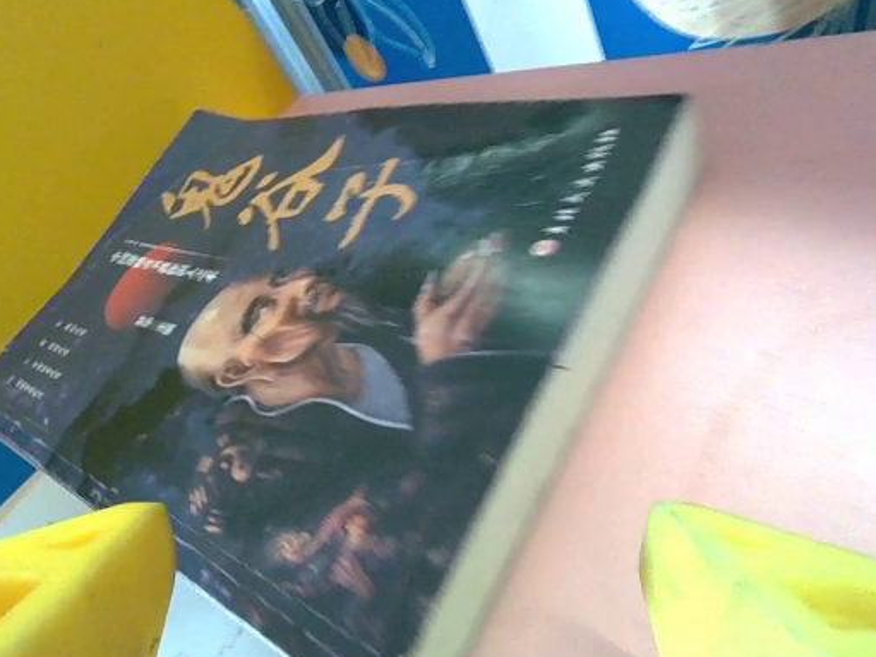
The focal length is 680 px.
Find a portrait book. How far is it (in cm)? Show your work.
Pixel: (335, 342)
Endpoints: (184, 575), (543, 102)
Size in pixels = √((543 − 184)² + (575 − 102)²) = 594 px
Physical size ≈ 14.7 cm
Depth = focal length × physical size / size in pixels = 680 × 14.7 / 594 = 16.8 cm
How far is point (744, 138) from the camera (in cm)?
16.7
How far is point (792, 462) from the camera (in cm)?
11.0
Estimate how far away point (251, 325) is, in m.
0.186
